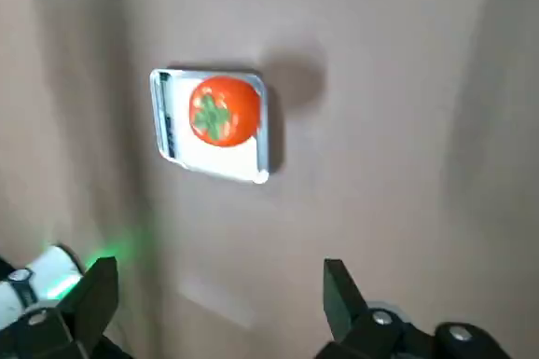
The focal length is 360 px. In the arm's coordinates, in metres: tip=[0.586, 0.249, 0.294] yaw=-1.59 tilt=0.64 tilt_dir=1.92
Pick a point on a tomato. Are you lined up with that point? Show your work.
Tomato: at (224, 111)
Spot straight below the gripper: (394, 110)
Gap right in the image ≈ -0.151 m
Gap up in the image ≈ 0.000 m
Image right, in the arm's axes = (cos(yaw), sin(yaw)) = (cos(-1.59), sin(-1.59)) = (-0.019, -1.000)
Image up, in the arm's axes = (-sin(yaw), cos(yaw)) = (1.000, -0.019)
Move = gap right * image right + gap up * image up = -0.151 * (-0.019, -1.000) + 0.000 * (1.000, -0.019) = (0.003, 0.151) m
Goal = tip + move = (0.586, 0.249) + (0.003, 0.151) = (0.589, 0.400) m
Distance to move = sqrt(0.003^2 + 0.151^2) = 0.151 m
Lined up (within 0.02 m)? 0.151 >= 0.02, so no
